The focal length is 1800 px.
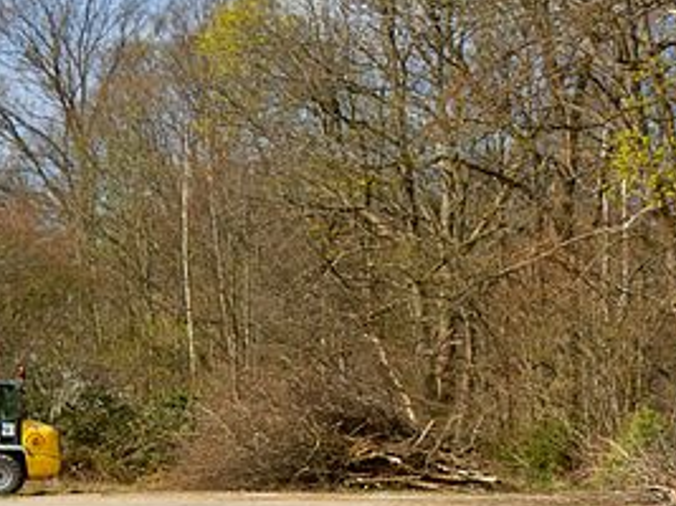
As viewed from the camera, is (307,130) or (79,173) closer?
(307,130)

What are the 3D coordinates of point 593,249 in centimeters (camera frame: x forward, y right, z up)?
(3005, 421, 6)

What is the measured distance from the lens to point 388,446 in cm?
2995

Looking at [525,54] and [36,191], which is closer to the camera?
[525,54]

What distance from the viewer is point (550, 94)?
27.3 meters

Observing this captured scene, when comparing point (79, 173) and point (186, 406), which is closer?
point (186, 406)

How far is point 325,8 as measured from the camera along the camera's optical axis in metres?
34.7

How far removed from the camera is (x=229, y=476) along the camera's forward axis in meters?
30.3

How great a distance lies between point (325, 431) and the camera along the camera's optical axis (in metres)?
29.8

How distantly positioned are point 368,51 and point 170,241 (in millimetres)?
7304

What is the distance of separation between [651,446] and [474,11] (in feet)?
21.3

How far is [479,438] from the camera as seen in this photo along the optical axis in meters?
30.5

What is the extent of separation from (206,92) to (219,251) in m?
3.57

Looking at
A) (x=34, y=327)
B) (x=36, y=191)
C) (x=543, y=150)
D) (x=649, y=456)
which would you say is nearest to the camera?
(x=649, y=456)

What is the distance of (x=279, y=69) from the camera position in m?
34.1

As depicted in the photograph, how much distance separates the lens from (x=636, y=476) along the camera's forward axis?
24634 millimetres

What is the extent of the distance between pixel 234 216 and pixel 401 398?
23.0 feet

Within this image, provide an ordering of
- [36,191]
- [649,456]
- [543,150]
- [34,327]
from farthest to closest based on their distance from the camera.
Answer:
[36,191] → [34,327] → [543,150] → [649,456]

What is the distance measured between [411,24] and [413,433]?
7.38 m

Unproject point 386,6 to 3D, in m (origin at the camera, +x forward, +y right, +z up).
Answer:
(32.51, 0.85, 4.41)

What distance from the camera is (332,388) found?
30192 mm

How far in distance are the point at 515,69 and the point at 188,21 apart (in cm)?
2252

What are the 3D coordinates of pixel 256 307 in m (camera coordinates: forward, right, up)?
(34.95, -1.57, -1.06)
